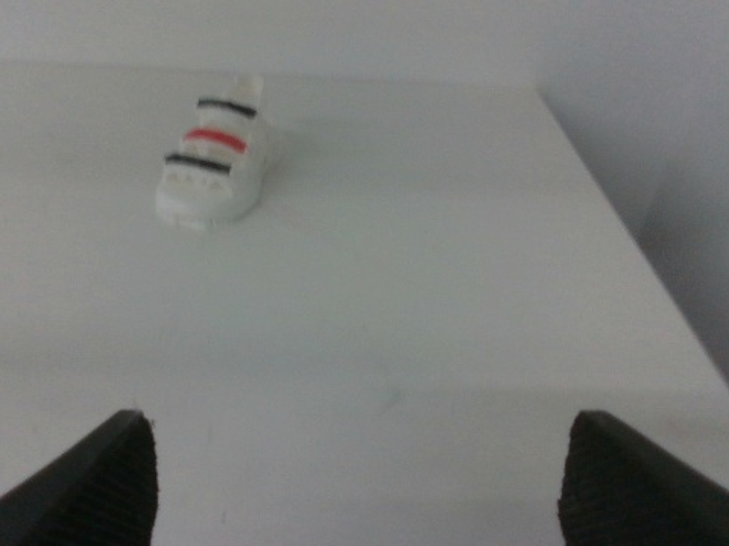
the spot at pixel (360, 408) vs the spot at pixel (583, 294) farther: spot at pixel (583, 294)
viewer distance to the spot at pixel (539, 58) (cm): 62
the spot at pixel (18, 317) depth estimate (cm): 33
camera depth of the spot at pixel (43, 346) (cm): 31
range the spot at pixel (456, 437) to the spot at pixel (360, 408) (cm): 4
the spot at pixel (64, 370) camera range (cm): 30
